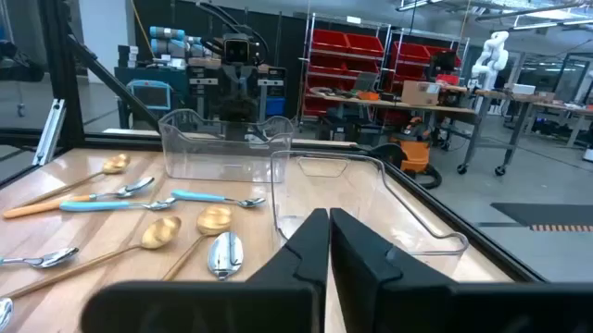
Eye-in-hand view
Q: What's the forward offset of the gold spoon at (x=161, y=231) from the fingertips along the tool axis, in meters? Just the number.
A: 0.226
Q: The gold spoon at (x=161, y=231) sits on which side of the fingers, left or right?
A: left
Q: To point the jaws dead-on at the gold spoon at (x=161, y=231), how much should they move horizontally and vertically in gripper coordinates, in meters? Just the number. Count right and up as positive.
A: (-0.185, -0.154)
